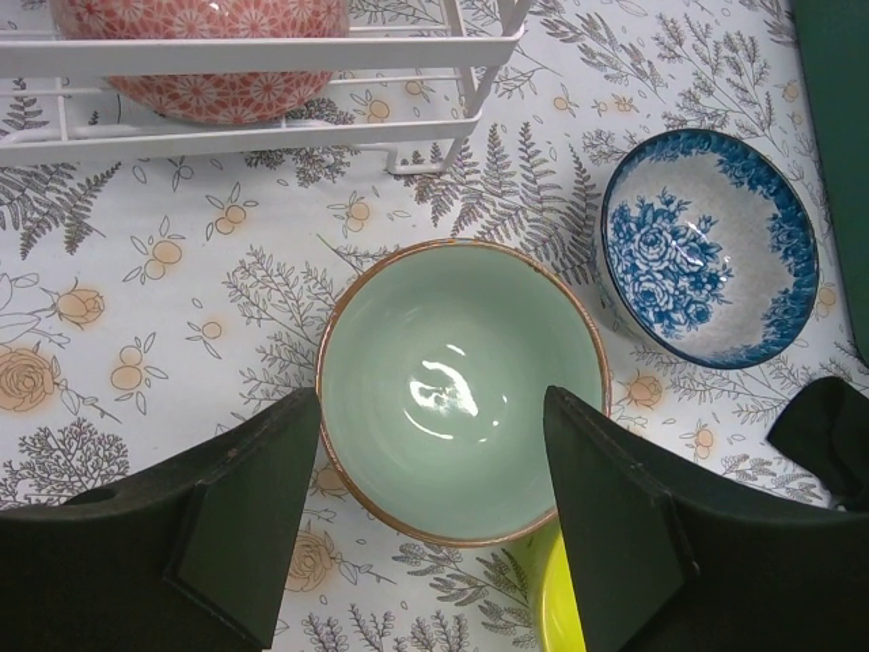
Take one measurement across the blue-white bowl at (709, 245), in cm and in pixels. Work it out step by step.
Real span: about 11.7 cm
Edge pixels: (636, 149), (783, 349)
Span in pixels = sqrt((783 - 636)^2 + (349 - 149)^2) = 248 px
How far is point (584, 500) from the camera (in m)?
0.110
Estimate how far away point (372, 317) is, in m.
0.217
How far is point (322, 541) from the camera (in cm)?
24.5
